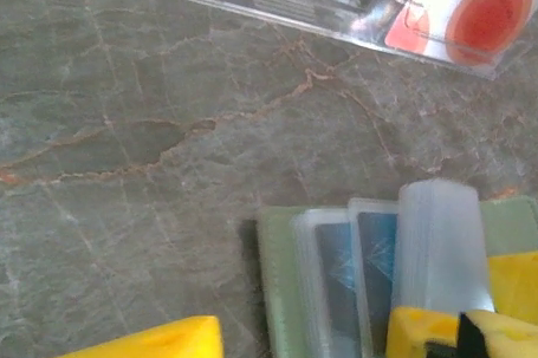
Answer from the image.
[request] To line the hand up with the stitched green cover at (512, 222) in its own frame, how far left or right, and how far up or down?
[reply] Right by 9.4 cm; down by 6.5 cm
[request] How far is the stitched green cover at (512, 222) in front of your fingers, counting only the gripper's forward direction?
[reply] 14.4 cm
